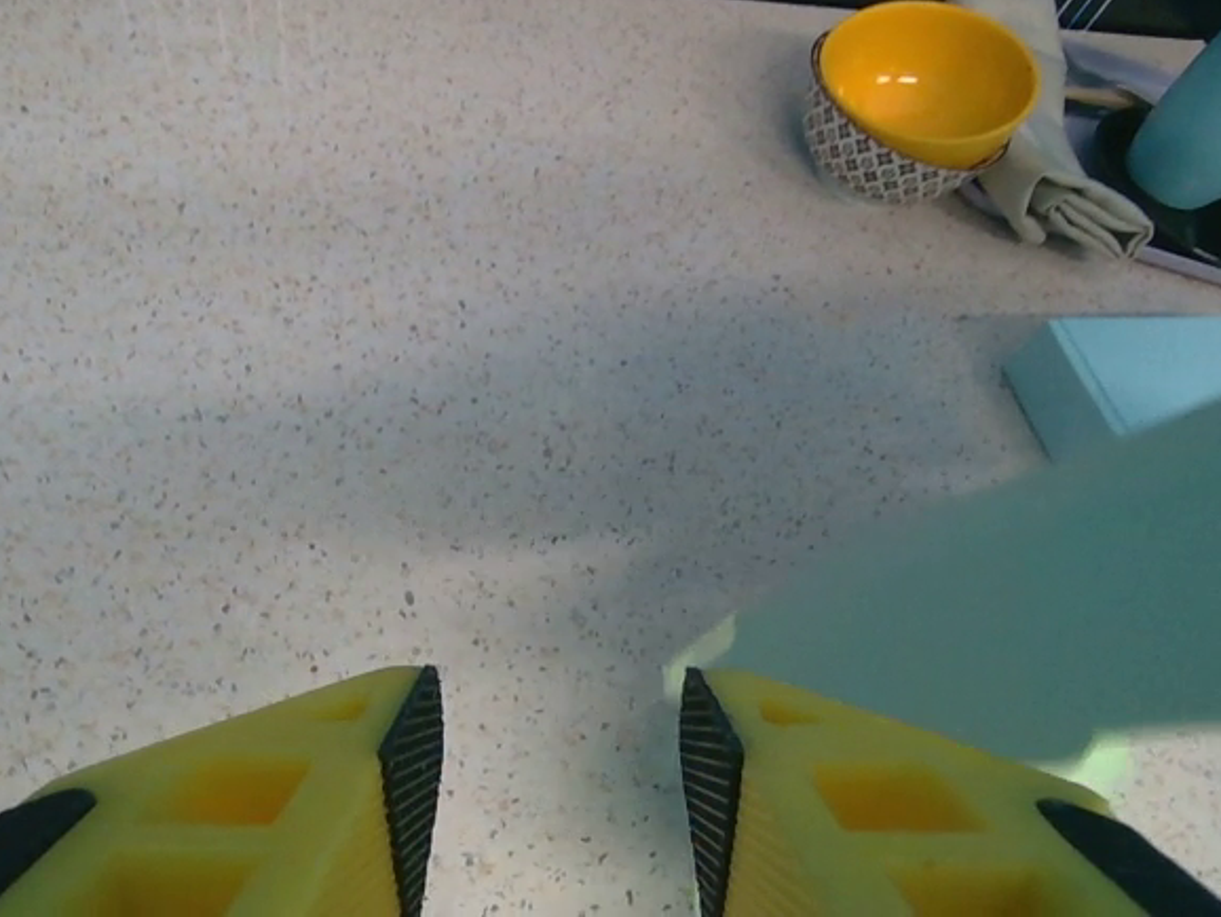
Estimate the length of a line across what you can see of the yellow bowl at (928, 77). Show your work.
Real size ≈ 10.8 cm
Edge pixels: (836, 30), (1019, 122)
Size in the image = √((1019 − 836)² + (122 − 30)²) = 205 px
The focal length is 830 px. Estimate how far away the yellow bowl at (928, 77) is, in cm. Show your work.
Distance = focal length × real size ÷ size in the image = 830 × 10.8 ÷ 205 = 43.7 cm
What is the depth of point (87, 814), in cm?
5.9
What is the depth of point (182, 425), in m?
0.323
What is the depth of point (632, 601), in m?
0.322
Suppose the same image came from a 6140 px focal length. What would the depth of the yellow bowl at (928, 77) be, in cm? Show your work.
Distance = focal length × real size ÷ size in the image = 6140 × 10.8 ÷ 205 = 323.5 cm
